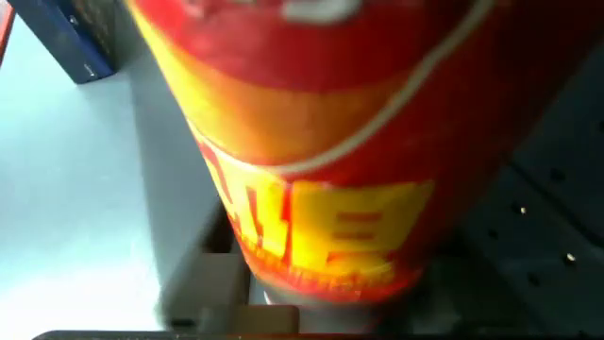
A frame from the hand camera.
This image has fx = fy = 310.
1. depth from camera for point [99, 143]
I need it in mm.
253 mm
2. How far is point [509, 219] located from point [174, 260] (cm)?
18.2 cm
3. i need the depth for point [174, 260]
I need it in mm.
189 mm
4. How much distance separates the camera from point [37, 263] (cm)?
19.4 cm
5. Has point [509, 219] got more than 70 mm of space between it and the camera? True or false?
true
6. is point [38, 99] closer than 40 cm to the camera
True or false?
true
